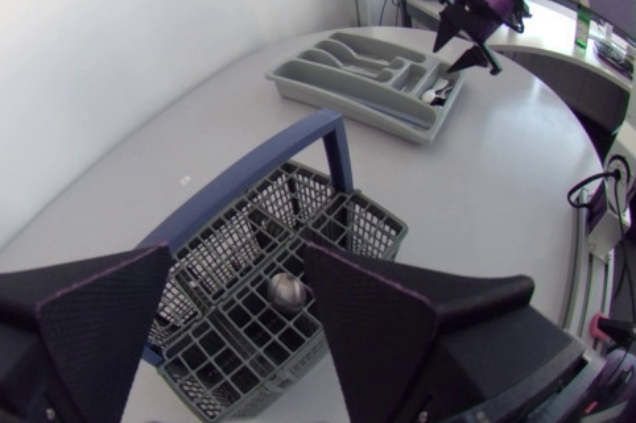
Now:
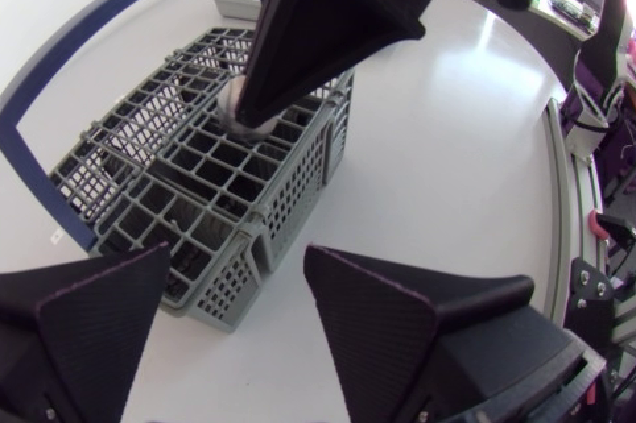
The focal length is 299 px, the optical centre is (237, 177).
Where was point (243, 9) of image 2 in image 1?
[301, 94]
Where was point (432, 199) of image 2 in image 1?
hidden
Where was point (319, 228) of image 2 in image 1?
hidden
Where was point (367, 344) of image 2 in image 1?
on the gripper
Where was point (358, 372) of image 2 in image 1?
on the gripper
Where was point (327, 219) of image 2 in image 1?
hidden
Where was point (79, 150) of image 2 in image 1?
hidden
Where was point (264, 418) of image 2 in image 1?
out of view
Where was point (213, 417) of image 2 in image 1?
out of view
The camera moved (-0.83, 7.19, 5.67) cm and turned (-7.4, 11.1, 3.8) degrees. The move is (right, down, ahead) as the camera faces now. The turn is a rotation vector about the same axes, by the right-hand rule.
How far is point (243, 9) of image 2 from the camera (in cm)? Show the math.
In image 1: (301, 94)
Lens distortion: too large to triangulate
Depth by eye: about 49.3 cm
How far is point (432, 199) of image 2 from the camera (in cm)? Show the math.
In image 1: hidden, so can't triangulate
Depth by eye: about 24.8 cm
